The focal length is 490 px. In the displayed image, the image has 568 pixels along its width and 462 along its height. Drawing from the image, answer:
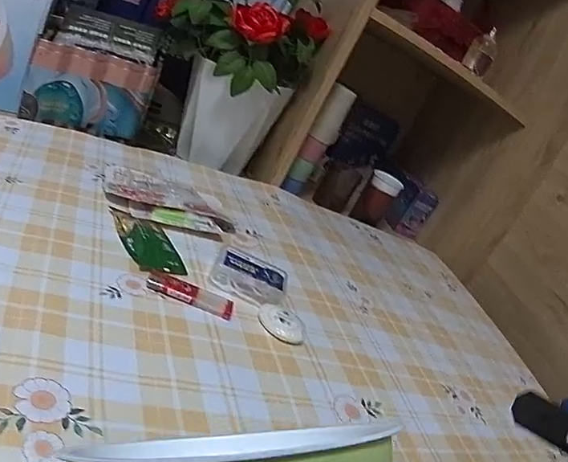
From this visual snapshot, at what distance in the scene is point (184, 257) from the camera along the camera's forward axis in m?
0.51

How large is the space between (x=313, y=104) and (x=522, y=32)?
57.7cm

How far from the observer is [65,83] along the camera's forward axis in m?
0.68

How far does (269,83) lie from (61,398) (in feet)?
1.78

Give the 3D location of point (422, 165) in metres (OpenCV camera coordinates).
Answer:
(0.336, -0.167, 1.172)

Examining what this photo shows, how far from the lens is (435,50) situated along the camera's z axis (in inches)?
31.04

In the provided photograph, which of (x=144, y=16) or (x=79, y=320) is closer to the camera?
(x=79, y=320)

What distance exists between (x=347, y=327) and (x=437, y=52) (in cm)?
52.1

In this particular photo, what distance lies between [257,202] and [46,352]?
48.1cm

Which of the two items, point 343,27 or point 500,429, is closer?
point 500,429

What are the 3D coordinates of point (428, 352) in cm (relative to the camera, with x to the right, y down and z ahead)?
(19.1, 15.0, 61.1)

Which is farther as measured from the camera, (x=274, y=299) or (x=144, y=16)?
(x=144, y=16)

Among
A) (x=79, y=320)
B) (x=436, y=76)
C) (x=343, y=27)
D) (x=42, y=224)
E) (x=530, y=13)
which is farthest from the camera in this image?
(x=436, y=76)

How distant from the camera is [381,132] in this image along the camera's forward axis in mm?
1176

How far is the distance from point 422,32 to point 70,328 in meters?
0.93

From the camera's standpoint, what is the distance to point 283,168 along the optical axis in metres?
0.84

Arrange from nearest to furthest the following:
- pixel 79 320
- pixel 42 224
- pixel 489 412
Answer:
pixel 79 320 < pixel 42 224 < pixel 489 412

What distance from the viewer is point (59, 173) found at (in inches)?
21.93

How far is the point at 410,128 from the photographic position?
4.075ft

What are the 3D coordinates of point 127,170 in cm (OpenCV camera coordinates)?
(-20.3, -8.5, 62.9)

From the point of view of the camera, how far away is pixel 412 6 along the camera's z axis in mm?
970

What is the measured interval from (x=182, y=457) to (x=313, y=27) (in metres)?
0.81

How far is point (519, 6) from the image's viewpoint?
38.71 inches
